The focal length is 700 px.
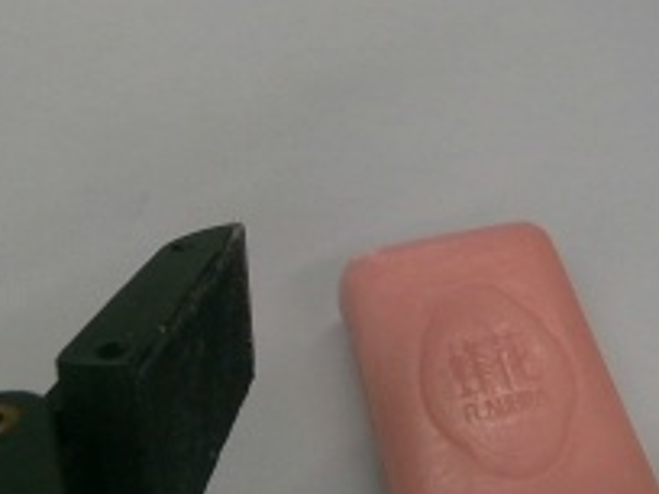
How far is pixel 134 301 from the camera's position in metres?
0.082

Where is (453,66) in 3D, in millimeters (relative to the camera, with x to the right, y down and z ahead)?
(42, -61, 231)

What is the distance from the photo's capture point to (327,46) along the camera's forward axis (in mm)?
238

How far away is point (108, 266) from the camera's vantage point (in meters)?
0.196

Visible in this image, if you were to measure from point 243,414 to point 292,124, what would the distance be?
0.092 metres

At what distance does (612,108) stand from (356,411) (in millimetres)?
130

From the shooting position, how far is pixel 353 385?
0.176 meters

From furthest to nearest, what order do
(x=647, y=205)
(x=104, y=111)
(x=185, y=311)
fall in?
1. (x=104, y=111)
2. (x=647, y=205)
3. (x=185, y=311)

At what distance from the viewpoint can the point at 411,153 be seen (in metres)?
0.213

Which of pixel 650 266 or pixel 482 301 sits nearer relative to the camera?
pixel 482 301

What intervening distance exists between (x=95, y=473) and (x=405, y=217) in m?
0.139

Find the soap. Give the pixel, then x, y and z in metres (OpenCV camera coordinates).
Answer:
(502,401), at (0.036, 0.032, 0.142)

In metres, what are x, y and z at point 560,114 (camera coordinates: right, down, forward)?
(0.075, -0.043, 0.219)

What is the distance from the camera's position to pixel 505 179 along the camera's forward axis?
0.678 feet

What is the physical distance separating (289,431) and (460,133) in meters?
0.104

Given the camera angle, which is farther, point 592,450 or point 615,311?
point 615,311

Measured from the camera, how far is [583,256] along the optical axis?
0.629 ft

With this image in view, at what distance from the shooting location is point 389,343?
0.152 m
